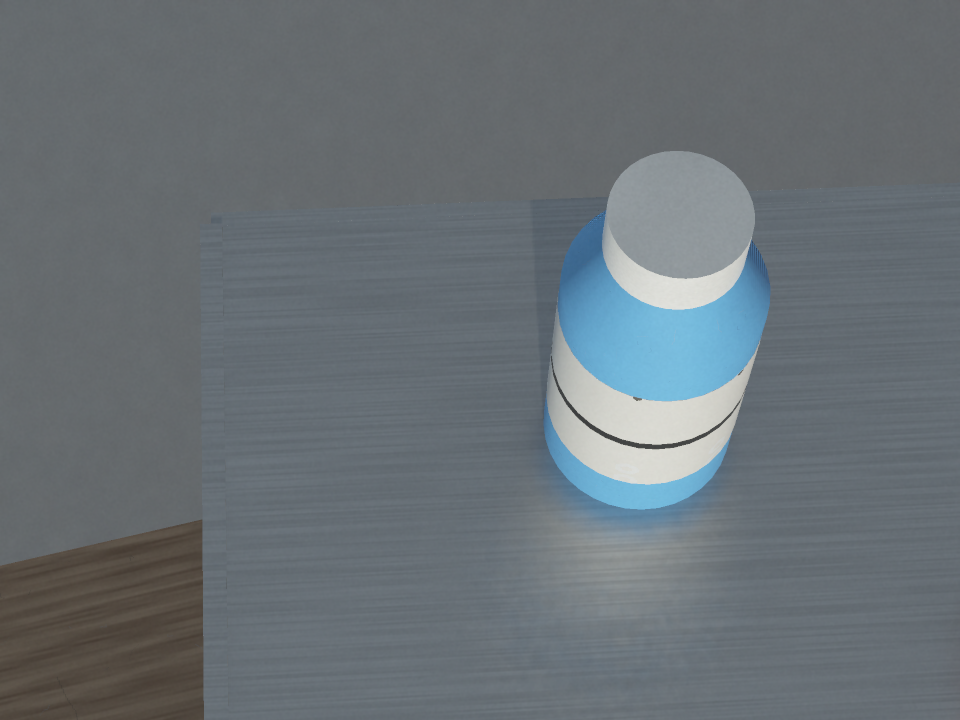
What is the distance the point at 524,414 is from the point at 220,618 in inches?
3.48

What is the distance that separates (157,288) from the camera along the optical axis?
5.905ft

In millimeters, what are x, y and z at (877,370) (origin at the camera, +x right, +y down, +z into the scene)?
(98, 3, 547)

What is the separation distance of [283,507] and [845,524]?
0.13 meters

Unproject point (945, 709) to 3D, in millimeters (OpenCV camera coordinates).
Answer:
(106, 80, 508)

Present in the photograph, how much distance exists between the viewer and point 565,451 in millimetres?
521

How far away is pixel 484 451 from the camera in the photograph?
1.751 ft

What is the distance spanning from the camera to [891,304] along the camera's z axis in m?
0.56

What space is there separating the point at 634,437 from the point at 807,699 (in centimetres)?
7.4

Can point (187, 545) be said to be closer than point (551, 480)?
No

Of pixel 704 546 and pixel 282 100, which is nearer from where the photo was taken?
pixel 704 546

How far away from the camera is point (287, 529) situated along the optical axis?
20.60 inches

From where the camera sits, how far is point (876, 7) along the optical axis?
6.383ft

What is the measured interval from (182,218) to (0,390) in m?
0.21

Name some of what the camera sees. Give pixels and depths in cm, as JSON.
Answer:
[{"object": "bottle", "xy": [656, 333], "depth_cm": 46.0}]

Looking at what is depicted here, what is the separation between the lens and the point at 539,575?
1.705 ft

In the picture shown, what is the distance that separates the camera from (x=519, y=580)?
20.43 inches
